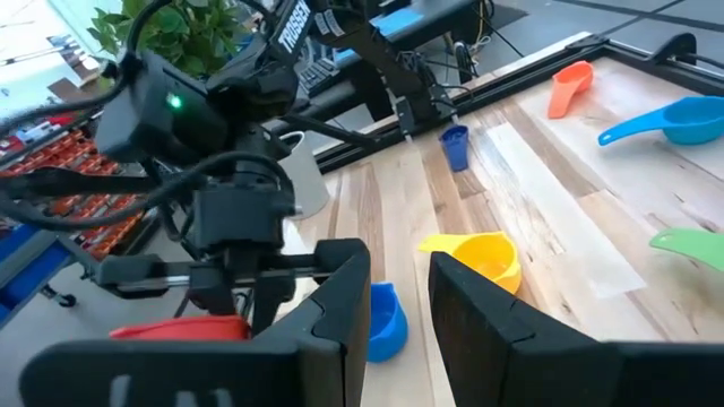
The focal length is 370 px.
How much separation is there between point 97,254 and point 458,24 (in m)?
3.200

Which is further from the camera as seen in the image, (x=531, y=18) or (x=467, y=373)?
(x=531, y=18)

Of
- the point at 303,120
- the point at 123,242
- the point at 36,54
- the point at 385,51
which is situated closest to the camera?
the point at 385,51

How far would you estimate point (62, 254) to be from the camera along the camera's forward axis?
8.404 feet

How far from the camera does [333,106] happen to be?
3.764 ft

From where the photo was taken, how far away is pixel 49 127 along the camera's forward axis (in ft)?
9.863

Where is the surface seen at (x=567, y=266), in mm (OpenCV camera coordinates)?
(216, 65, 393)

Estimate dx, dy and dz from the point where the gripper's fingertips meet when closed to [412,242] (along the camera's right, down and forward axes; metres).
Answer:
(0.056, 0.035, 0.427)

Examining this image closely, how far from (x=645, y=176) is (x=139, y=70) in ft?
1.744

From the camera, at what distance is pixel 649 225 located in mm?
387

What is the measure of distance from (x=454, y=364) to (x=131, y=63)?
27.3 centimetres

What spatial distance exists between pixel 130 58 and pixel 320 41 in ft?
1.069

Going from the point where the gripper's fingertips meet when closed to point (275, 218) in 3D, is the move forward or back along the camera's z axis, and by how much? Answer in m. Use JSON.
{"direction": "forward", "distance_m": 0.127}

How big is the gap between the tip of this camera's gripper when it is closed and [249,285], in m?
0.185

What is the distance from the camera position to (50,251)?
8.203 ft

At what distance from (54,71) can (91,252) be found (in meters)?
2.049

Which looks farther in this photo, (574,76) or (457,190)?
(574,76)

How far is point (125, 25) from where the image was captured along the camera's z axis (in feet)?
1.557

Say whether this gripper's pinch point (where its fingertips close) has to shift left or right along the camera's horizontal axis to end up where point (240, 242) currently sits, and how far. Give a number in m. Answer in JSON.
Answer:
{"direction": "left", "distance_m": 0.092}

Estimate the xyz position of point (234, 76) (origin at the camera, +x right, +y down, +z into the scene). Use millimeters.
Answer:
(-109, -107, 305)

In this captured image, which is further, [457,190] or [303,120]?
[303,120]

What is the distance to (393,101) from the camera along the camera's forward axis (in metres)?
1.149

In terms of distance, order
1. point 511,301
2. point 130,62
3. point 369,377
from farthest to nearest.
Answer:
point 369,377 → point 130,62 → point 511,301

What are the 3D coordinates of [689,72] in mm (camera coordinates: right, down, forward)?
(479, -197, 541)

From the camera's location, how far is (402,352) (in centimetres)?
40.0

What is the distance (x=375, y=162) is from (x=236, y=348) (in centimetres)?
77.9

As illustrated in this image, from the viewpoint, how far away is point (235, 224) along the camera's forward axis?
22.7 centimetres
